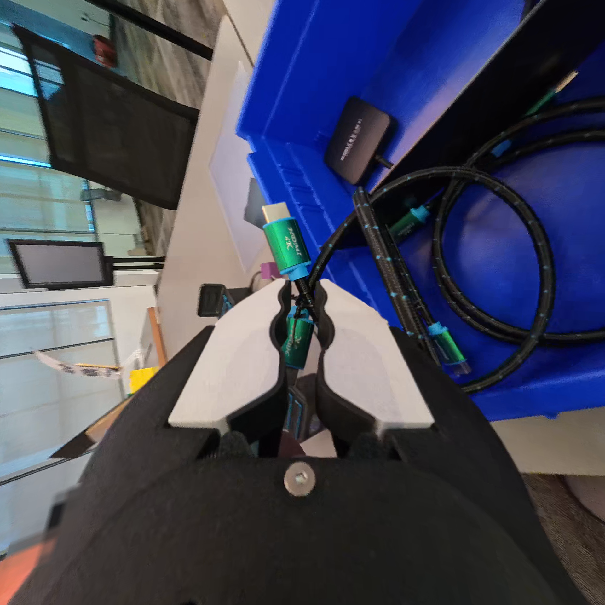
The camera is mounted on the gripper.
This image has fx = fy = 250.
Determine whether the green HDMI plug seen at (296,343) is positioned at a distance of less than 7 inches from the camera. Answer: Yes
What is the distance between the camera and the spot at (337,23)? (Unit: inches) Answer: 7.4 inches
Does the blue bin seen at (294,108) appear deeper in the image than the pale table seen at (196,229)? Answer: No
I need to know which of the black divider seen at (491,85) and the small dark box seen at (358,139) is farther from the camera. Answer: The small dark box
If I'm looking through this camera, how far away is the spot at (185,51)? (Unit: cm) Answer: 239.2 centimeters
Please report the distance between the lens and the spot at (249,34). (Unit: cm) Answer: 37.6 centimeters
